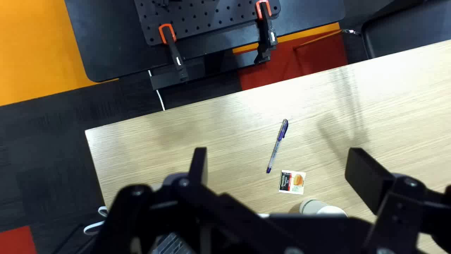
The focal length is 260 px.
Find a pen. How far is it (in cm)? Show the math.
Location: (282, 131)
Edges: (268, 173), (286, 120)
Apparent size = sqrt((286 - 268)^2 + (173 - 120)^2) = 56 px
Actual size: about 14.4 cm
Depth = focal length * actual size / apparent size = 260 * 14.4 / 56 = 66.9 cm
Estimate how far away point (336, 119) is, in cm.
67.5
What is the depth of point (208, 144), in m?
0.639
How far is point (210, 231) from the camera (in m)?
0.096
